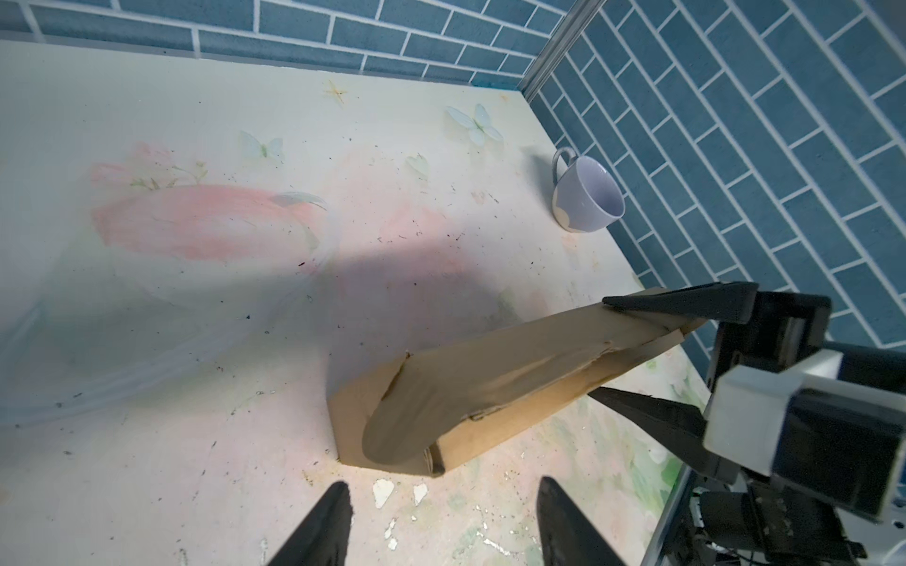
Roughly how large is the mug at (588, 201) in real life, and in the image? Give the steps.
Actual size ≈ 12.5 cm
Opposite edges: (588, 157), (588, 231)
Apparent size = 231 - 157 = 74 px
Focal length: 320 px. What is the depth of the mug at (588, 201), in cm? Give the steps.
Depth = focal length × actual size / apparent size = 320 × 12.5 / 74 = 54.1 cm
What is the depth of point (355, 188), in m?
0.384
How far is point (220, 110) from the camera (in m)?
0.336
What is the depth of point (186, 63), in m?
0.336
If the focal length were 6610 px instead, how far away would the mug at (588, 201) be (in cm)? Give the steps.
Depth = focal length × actual size / apparent size = 6610 × 12.5 / 74 = 1116.6 cm
